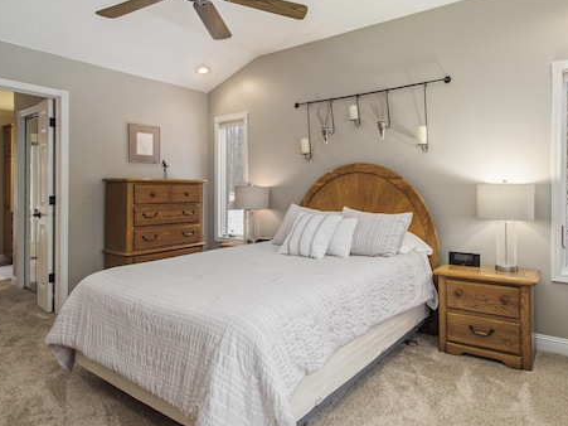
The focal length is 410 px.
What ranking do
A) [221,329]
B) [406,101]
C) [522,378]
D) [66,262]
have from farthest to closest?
[66,262], [406,101], [522,378], [221,329]

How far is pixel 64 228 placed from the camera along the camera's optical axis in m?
4.35

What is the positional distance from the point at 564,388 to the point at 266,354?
1.98 m

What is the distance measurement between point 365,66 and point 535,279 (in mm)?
2445

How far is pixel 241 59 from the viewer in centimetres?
492

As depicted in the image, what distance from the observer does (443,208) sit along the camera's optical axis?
346cm

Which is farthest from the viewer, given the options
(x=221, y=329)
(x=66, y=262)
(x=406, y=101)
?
(x=66, y=262)

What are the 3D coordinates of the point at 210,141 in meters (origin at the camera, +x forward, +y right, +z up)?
(5.51, -0.94, 0.94)

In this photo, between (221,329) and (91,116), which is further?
(91,116)

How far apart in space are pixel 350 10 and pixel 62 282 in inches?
151

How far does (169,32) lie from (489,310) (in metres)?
3.89

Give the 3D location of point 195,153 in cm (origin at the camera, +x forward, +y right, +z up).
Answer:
(543, -112, 78)

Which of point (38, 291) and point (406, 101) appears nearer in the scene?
point (406, 101)

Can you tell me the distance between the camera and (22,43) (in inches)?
154

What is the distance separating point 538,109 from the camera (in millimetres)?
2940

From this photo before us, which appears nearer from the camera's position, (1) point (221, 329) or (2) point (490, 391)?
(1) point (221, 329)

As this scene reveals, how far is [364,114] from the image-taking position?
3.95m

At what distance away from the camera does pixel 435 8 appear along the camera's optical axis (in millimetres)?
3433

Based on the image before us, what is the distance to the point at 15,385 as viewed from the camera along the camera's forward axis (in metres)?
2.81

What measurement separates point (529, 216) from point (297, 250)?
1.72 metres

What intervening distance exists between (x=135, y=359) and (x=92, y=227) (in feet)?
9.13

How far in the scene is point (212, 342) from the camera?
181 centimetres

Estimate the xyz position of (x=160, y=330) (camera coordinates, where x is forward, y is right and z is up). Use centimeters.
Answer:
(205, -58, -56)
